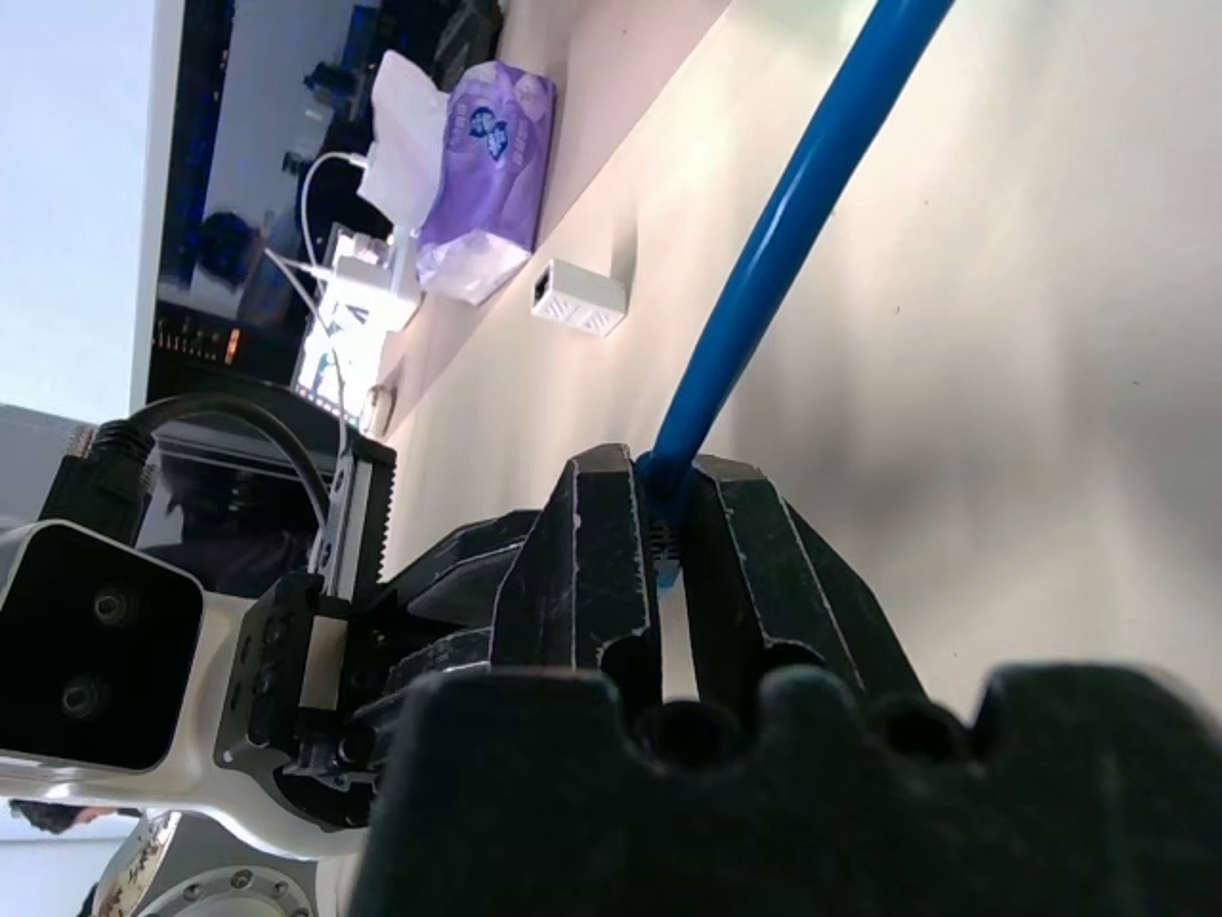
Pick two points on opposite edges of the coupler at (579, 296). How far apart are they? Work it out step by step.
True size ≈ 2.4 cm
Edge pixels: (570, 326), (589, 270)
Size in the image = sqrt((589 - 570)^2 + (326 - 270)^2) = 59 px
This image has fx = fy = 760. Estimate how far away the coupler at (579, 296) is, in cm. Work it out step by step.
Distance = focal length * true size / size in the image = 760 * 2.4 / 59 = 30.9 cm
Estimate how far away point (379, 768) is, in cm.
15.8
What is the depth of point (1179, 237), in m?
0.124
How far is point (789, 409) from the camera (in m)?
0.200
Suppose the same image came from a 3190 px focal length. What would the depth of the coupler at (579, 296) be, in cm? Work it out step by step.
Distance = focal length * true size / size in the image = 3190 * 2.4 / 59 = 129.8 cm
